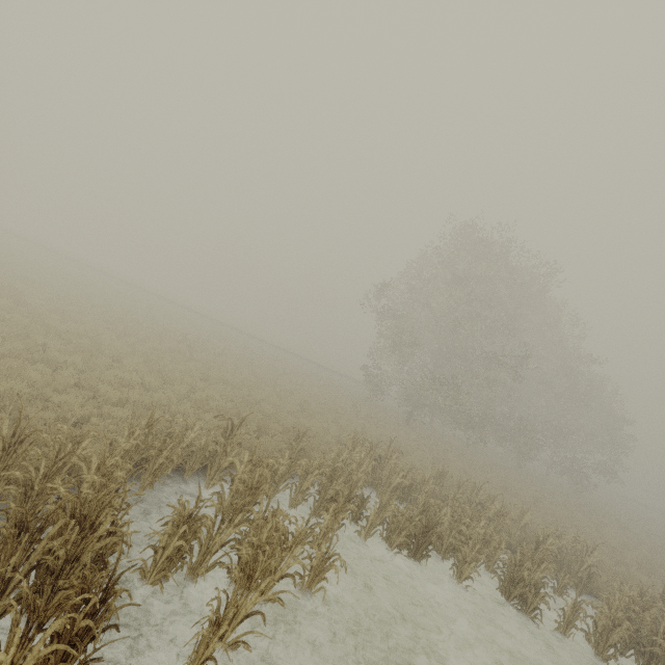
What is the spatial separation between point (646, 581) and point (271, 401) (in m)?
19.2

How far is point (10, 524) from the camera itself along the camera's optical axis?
4254 mm

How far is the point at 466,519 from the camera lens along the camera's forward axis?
1012 centimetres

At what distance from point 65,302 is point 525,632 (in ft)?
78.2

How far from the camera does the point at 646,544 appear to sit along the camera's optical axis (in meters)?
22.5

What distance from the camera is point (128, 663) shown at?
443 cm

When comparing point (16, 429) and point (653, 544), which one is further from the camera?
point (653, 544)

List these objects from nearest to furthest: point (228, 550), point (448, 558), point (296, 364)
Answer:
point (228, 550), point (448, 558), point (296, 364)

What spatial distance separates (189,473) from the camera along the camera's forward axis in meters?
8.42

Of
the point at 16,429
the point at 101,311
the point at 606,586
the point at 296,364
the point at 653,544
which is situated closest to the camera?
the point at 16,429

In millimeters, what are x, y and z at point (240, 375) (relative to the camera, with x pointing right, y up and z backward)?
(-5402, -2533, -19531)

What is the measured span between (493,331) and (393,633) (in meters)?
20.0

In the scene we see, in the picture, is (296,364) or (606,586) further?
(296,364)

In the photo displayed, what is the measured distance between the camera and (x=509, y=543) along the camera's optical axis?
1309cm

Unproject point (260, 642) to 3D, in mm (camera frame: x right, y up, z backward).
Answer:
(-1211, -5203, -5578)

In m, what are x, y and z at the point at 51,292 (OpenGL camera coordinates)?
(-16.39, 2.33, -19.39)

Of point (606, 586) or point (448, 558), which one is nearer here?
point (448, 558)

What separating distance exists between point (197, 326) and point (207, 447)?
82.0 feet

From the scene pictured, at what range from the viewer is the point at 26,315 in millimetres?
13961

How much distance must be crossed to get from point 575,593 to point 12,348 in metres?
20.9

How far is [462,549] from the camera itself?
30.8ft
